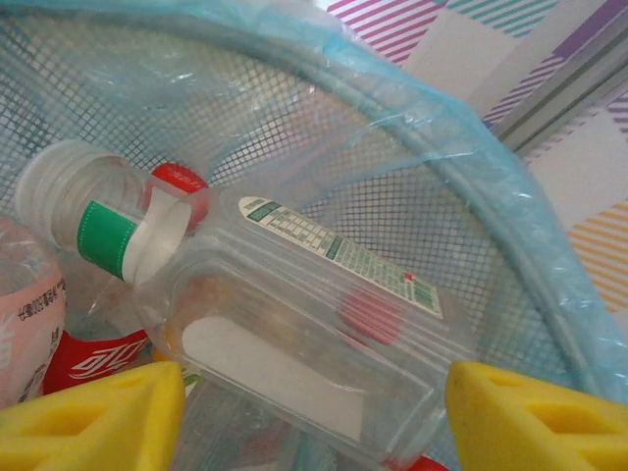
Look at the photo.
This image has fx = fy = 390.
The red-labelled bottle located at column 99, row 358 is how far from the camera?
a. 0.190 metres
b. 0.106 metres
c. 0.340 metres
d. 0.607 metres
a.

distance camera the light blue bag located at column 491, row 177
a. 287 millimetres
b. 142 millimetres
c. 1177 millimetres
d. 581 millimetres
b.

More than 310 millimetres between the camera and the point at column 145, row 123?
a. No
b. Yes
a.

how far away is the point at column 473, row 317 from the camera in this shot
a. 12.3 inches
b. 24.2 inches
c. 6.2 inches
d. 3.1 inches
c.

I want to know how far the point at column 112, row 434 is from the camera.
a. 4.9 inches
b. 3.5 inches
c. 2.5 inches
c.

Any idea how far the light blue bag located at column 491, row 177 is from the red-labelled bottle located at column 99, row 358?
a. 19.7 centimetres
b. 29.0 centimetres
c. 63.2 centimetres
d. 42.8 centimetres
a.

